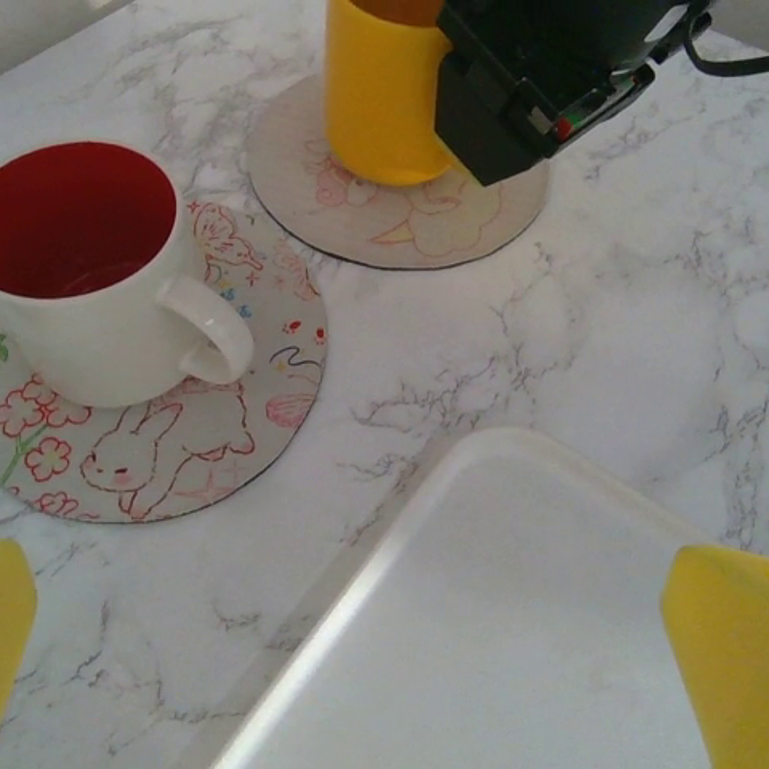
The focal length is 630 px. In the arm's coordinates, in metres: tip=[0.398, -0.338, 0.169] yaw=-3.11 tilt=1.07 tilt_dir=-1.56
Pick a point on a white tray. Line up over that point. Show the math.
White tray: at (519, 625)
Spot straight below the gripper: (334, 687)
Gap right in the image ≈ 0.070 m
Gap up in the image ≈ 0.022 m
Image right, in the arm's axes = (cos(yaw), sin(yaw)) = (cos(-3.11), sin(-3.11)) = (-1.000, -0.032)
Image up, in the arm's axes = (-sin(yaw), cos(yaw)) = (0.032, -1.000)
Move = gap right × image right + gap up × image up = 0.070 × (-1.000, -0.032) + 0.022 × (0.032, -1.000) = (-0.069, -0.024) m
Goal = tip + move = (0.398, -0.338) + (-0.069, -0.024) = (0.329, -0.362) m
Distance to move = √((-0.069)² + (-0.024)²) = 0.073 m
Lined up already (within 0.02 m)? 0.073 ≥ 0.02, so no
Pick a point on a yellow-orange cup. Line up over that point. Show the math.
Yellow-orange cup: at (383, 88)
Spot straight below the gripper: (334, 687)
Gap right in the image ≈ 0.018 m
Gap up in the image ≈ 0.245 m
Image right, in the arm's axes = (cos(yaw), sin(yaw)) = (cos(-3.11), sin(-3.11)) = (-1.000, -0.032)
Image up, in the arm's axes = (-sin(yaw), cos(yaw)) = (0.032, -1.000)
Move = gap right × image right + gap up × image up = 0.018 × (-1.000, -0.032) + 0.245 × (0.032, -1.000) = (-0.010, -0.246) m
Goal = tip + move = (0.398, -0.338) + (-0.010, -0.246) = (0.388, -0.584) m
Distance to move = √((-0.010)² + (-0.246)²) = 0.246 m
Lined up already (within 0.02 m)? 0.246 ≥ 0.02, so no
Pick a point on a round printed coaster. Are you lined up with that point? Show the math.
Round printed coaster: at (399, 217)
Spot straight below the gripper: (334, 687)
Gap right in the image ≈ 0.031 m
Gap up in the image ≈ 0.233 m
Image right, in the arm's axes = (cos(yaw), sin(yaw)) = (cos(-3.11), sin(-3.11)) = (-1.000, -0.032)
Image up, in the arm's axes = (-sin(yaw), cos(yaw)) = (0.032, -1.000)
Move = gap right × image right + gap up × image up = 0.031 × (-1.000, -0.032) + 0.233 × (0.032, -1.000) = (-0.024, -0.234) m
Goal = tip + move = (0.398, -0.338) + (-0.024, -0.234) = (0.374, -0.572) m
Distance to move = √((-0.024)² + (-0.234)²) = 0.235 m
Lined up (within 0.02 m)? 0.235 ≥ 0.02, so no
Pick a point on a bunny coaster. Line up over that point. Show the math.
Bunny coaster: at (167, 441)
Spot straight below the gripper: (334, 687)
Gap right in the image ≈ -0.074 m
Gap up in the image ≈ 0.095 m
Image right, in the arm's axes = (cos(yaw), sin(yaw)) = (cos(-3.11), sin(-3.11)) = (-1.000, -0.032)
Image up, in the arm's axes = (-sin(yaw), cos(yaw)) = (0.032, -1.000)
Move = gap right × image right + gap up × image up = -0.074 × (-1.000, -0.032) + 0.095 × (0.032, -1.000) = (0.077, -0.093) m
Goal = tip + move = (0.398, -0.338) + (0.077, -0.093) = (0.475, -0.431) m
Distance to move = √(0.077² + (-0.093)²) = 0.121 m
Lined up already (within 0.02 m)? 0.121 ≥ 0.02, so no
